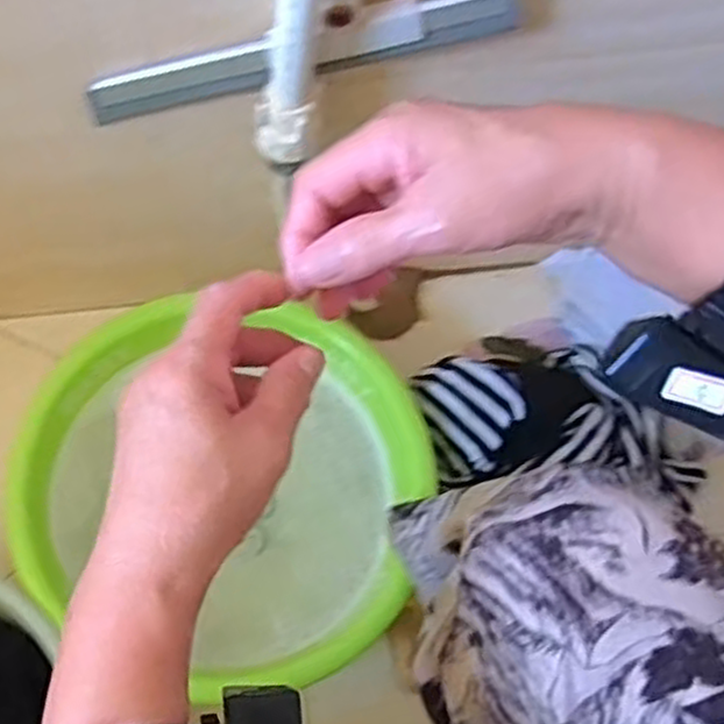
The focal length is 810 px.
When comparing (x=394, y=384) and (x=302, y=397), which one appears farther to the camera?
(x=394, y=384)

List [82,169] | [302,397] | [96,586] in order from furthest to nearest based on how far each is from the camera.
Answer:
[82,169]
[302,397]
[96,586]

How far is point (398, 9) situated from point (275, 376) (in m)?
0.31

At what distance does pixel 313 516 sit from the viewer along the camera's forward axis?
2.342 ft

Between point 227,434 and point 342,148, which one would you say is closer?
point 227,434

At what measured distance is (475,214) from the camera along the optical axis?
0.33 m

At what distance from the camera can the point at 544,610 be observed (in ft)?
1.17

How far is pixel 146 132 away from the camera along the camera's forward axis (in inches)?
24.15

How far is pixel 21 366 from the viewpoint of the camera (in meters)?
0.80

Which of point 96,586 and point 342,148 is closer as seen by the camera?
point 96,586

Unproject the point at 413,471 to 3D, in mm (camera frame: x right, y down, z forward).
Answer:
(40, 94, 684)

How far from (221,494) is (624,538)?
174 millimetres

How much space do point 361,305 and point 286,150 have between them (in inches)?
10.64

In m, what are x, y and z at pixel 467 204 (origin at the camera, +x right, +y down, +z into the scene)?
(0.037, -0.058, 0.333)

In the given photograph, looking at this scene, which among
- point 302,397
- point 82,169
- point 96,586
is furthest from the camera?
point 82,169

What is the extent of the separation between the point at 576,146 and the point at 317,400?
44.6 cm

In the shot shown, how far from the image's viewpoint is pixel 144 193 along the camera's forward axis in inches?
26.35

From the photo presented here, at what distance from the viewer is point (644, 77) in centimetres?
65.7

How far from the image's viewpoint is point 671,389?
0.35 metres

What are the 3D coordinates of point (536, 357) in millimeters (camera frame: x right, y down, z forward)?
(158, 2, 817)

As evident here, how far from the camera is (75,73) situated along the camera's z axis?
0.56 m

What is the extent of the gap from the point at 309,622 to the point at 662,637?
0.38m

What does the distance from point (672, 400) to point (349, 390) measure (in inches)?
15.66
